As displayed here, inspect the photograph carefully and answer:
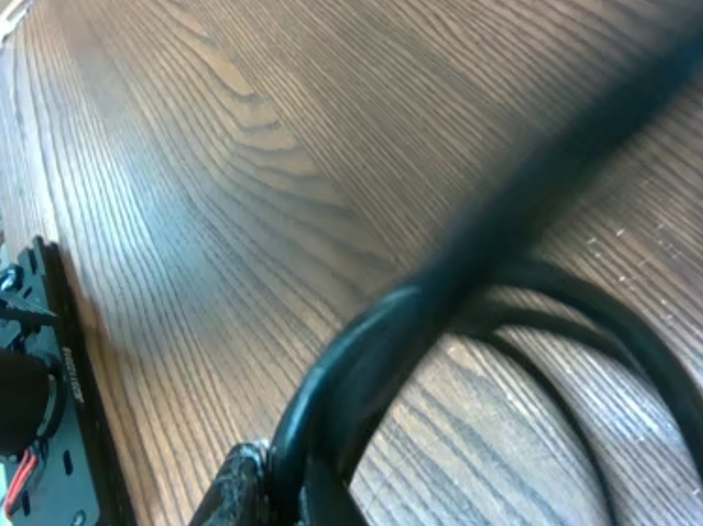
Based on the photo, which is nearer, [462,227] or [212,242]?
[462,227]

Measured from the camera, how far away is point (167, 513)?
0.322m

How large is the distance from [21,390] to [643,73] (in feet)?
1.179

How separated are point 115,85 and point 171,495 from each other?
0.363 meters

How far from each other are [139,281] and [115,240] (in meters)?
0.052

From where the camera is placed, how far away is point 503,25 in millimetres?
324

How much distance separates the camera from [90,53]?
56.6cm

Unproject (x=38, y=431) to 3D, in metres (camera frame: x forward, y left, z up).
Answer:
(0.345, 0.186, -0.100)

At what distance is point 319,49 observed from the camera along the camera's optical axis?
39.3cm

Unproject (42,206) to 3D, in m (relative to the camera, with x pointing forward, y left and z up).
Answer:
(0.510, 0.272, 0.049)

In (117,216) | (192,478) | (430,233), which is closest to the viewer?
(430,233)

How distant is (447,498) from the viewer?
25.3cm

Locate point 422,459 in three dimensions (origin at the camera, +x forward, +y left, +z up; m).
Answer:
(0.264, -0.030, -0.084)

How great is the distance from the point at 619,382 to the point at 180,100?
362mm

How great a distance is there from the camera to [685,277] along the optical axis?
23.9cm

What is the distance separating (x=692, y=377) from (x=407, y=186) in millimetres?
153

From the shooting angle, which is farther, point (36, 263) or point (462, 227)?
point (36, 263)

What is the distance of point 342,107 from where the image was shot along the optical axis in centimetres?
36.4

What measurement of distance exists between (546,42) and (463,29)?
1.94 inches

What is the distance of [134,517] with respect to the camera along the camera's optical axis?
0.332m

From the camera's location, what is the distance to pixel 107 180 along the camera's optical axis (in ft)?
1.536

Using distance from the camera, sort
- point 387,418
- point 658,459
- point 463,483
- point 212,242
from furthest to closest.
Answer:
point 212,242 → point 387,418 → point 463,483 → point 658,459

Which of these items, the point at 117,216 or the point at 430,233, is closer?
the point at 430,233
